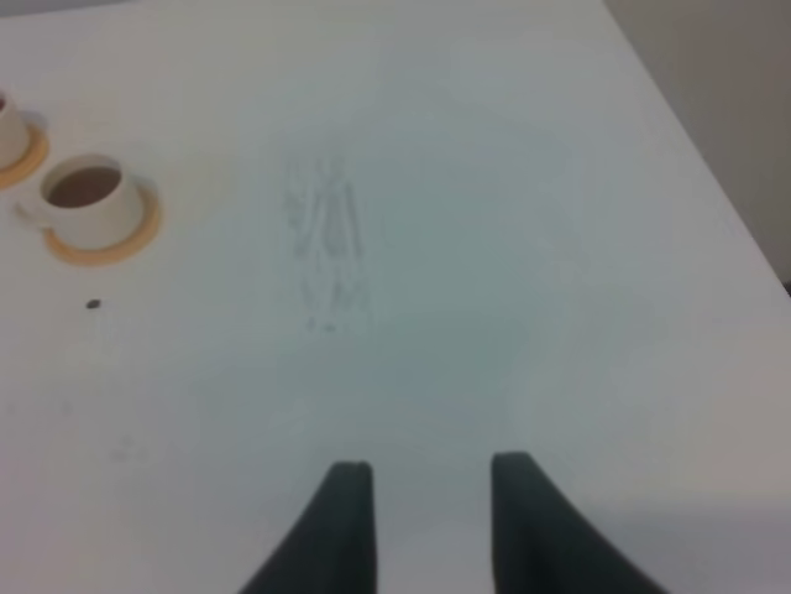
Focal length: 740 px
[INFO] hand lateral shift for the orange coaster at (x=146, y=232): left 16.2 centimeters
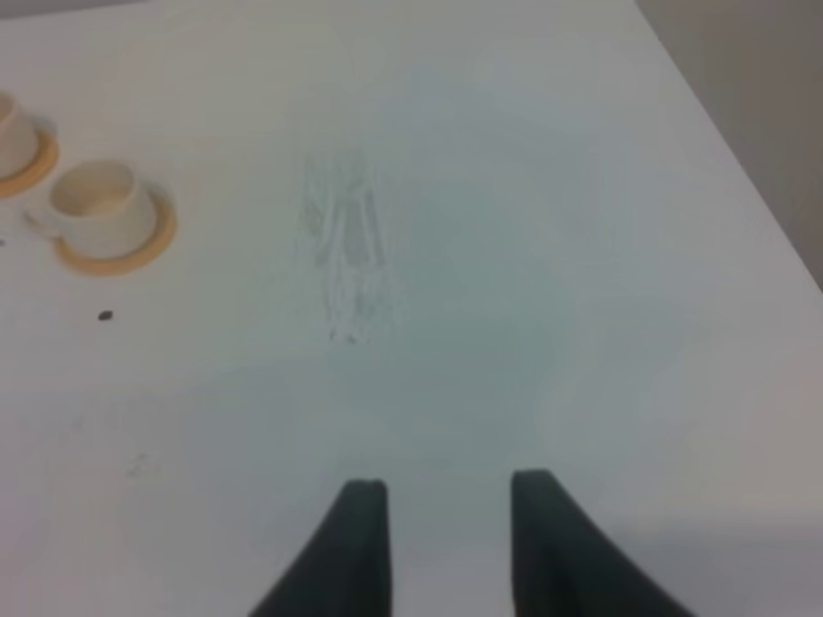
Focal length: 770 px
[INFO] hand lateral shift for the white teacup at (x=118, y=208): left 16.8 centimeters
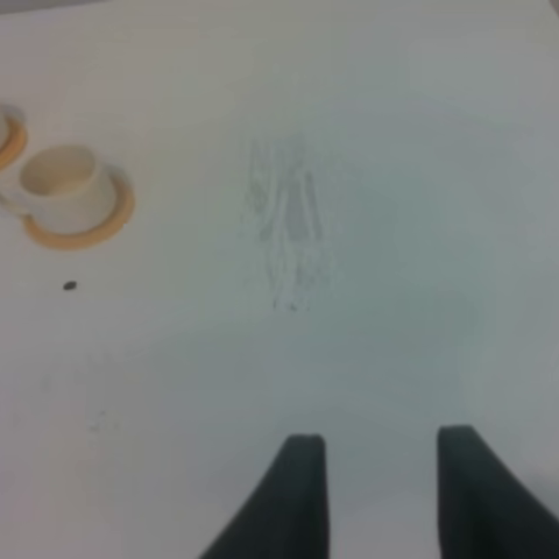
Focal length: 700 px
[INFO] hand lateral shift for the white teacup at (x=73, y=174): left 18.7 centimeters
